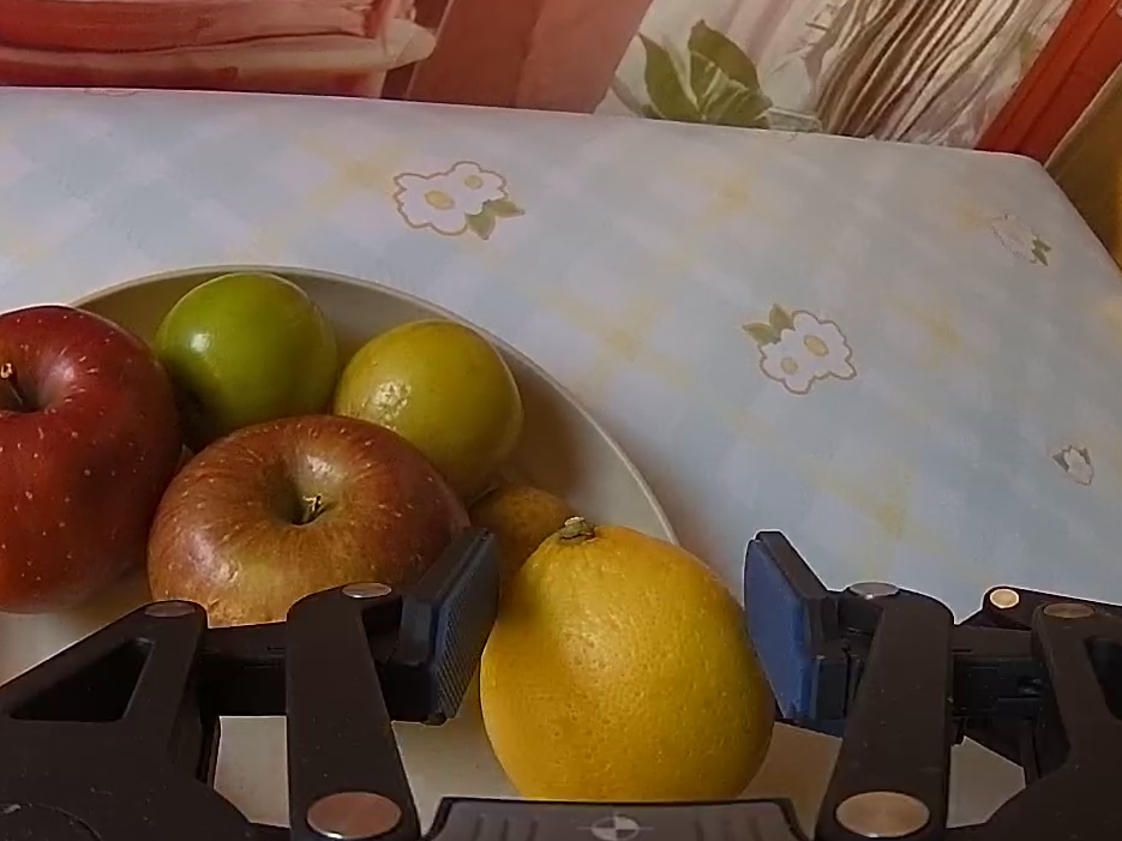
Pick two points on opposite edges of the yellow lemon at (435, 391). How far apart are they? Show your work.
Physical span ≈ 3.9 cm
Edges: (363, 344), (514, 444)
Apparent span = √((514 − 363)² + (444 − 344)²) = 181 px
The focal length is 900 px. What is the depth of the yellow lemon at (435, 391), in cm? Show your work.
Distance from the camera = focal length × physical span ÷ apparent span = 900 × 3.9 ÷ 181 = 19.4 cm
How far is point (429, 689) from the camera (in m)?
0.09
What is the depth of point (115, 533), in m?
0.14
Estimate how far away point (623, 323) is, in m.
0.28
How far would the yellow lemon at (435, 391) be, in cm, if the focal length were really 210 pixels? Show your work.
Distance from the camera = focal length × physical span ÷ apparent span = 210 × 3.9 ÷ 181 = 4.5 cm
